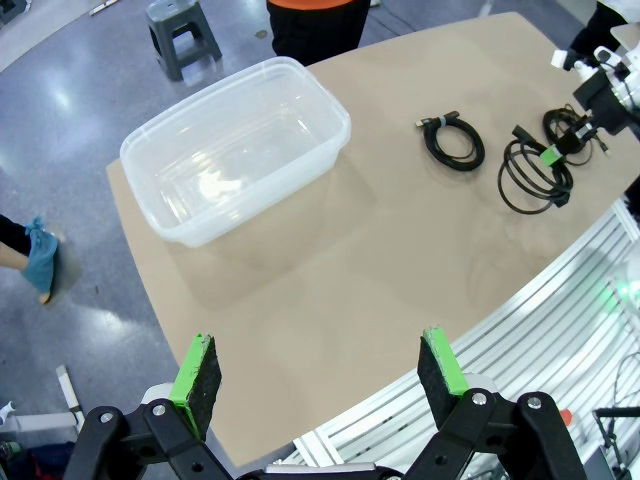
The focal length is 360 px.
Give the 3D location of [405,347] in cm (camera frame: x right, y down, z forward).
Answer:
(13.0, 15.1, 52.2)

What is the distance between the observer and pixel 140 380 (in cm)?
134.6

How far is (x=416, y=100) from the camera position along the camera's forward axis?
677 millimetres

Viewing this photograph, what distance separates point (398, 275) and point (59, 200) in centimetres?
188.2

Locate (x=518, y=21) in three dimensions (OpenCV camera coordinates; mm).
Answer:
(592, -671, 812)

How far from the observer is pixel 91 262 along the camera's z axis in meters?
1.50

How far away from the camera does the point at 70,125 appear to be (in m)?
1.77

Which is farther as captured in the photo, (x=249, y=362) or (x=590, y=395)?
(x=590, y=395)

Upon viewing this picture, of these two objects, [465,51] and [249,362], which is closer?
[249,362]

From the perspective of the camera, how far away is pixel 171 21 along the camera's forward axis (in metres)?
1.47

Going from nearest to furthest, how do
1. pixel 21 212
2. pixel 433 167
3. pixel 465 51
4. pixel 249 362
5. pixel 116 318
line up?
pixel 249 362, pixel 433 167, pixel 465 51, pixel 116 318, pixel 21 212

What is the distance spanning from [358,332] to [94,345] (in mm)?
1403

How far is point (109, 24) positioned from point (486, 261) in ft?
9.90

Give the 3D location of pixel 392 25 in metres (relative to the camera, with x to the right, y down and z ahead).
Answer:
(0.465, -1.409, 1.976)

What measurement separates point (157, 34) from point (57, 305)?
144.6cm

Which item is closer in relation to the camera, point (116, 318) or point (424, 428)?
point (424, 428)

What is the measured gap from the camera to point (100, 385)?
1321 mm

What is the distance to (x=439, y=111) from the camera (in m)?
0.67

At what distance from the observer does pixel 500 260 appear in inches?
22.38

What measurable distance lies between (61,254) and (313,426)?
1666 mm

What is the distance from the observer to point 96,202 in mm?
1602

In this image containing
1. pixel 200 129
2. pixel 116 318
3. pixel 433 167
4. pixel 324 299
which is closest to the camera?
pixel 324 299

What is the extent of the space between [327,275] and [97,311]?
4.491ft
